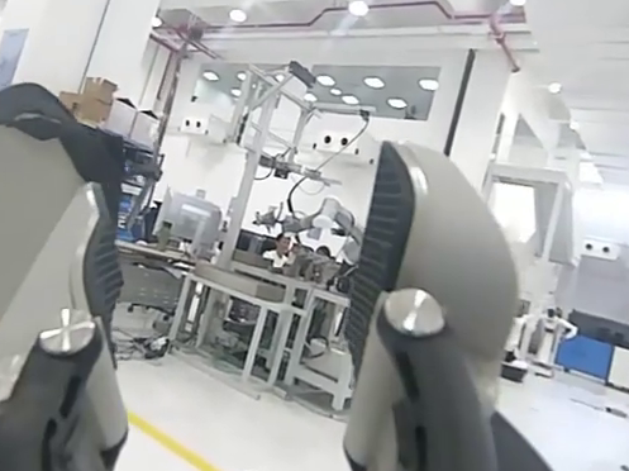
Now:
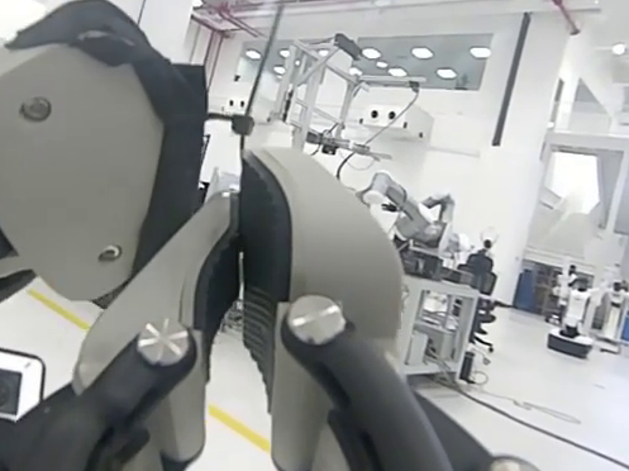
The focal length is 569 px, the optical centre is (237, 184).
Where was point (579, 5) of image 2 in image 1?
[519, 45]
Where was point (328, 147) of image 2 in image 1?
[280, 171]
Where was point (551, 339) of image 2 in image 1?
hidden
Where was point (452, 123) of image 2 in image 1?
hidden
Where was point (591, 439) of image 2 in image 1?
hidden
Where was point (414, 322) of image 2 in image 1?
hidden
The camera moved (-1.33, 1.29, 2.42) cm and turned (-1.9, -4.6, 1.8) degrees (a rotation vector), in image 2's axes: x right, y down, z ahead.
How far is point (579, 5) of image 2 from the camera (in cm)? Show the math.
Same point in image 1: (519, 45)
Lens distortion: small
Without the rotation = (519, 45) rotated by (1.9, 4.6, -1.8) degrees = (576, 8)
Disparity in x = 576 - 579 = -3 px, too small to triangulate
Depth ≈ 613.3 cm
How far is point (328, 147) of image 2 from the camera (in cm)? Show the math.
Same point in image 1: (280, 171)
Lens distortion: small
Without the rotation = (280, 171) rotated by (1.9, 4.6, -1.8) degrees = (326, 150)
Disparity in y = 150 - 147 = 3 px, too small to triangulate
Depth ≈ 482.9 cm
